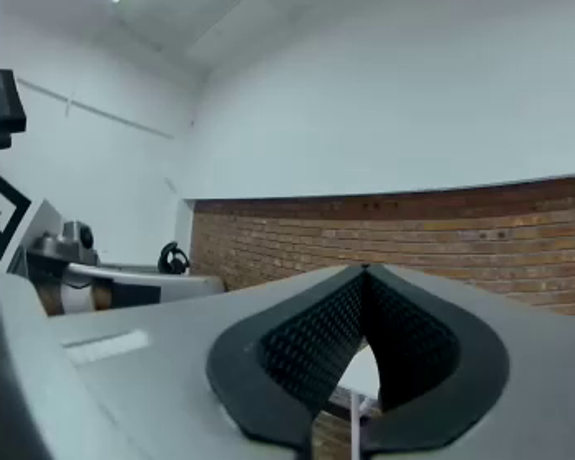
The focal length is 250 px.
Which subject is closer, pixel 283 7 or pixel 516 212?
pixel 516 212

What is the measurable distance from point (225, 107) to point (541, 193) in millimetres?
2617

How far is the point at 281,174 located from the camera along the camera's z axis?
1638mm

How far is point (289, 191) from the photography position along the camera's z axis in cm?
157.3

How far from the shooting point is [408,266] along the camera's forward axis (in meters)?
1.135

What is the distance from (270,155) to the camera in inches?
68.59

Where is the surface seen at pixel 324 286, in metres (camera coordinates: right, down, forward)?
(0.013, 0.022, 0.099)

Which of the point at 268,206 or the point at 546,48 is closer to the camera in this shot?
the point at 546,48

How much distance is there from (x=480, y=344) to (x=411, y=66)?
4.341ft

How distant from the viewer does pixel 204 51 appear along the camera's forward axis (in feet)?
8.051

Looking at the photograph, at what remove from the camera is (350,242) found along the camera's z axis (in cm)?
138.9

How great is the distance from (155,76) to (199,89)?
58.0 cm

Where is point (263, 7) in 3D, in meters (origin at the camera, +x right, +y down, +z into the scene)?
(-0.356, -1.857, 1.654)

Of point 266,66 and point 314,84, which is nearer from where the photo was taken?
point 314,84

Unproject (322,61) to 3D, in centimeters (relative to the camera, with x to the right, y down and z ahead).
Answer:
(17.7, -110.6, 139.6)

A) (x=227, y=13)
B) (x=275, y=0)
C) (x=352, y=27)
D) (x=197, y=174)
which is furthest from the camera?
(x=197, y=174)

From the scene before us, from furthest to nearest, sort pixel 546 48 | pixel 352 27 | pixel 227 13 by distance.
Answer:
pixel 227 13 > pixel 352 27 > pixel 546 48

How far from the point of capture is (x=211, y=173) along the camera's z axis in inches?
95.41

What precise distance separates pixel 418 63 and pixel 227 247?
2.100 m

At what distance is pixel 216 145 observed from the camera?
2406 millimetres

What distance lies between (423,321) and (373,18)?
1699 mm

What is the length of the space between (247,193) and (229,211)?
52.0 centimetres

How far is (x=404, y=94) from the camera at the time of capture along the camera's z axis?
972 millimetres
